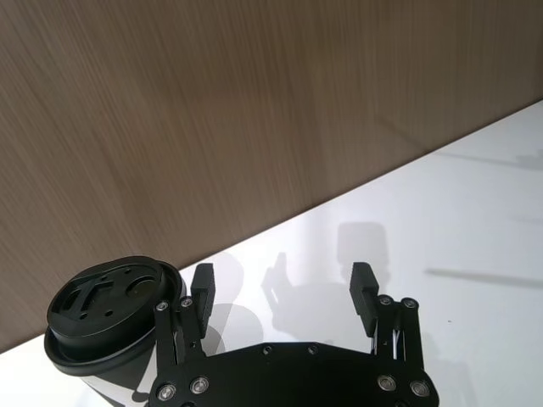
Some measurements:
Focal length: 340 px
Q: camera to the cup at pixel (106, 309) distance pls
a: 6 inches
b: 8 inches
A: b
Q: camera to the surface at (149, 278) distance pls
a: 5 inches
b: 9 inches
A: b
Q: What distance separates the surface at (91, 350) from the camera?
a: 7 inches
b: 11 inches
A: a
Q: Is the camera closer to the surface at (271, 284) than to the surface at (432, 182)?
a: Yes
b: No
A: a
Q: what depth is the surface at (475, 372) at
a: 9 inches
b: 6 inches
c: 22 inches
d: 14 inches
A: a
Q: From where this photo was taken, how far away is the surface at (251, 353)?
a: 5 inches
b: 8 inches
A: a
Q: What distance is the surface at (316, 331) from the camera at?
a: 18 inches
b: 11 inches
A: b
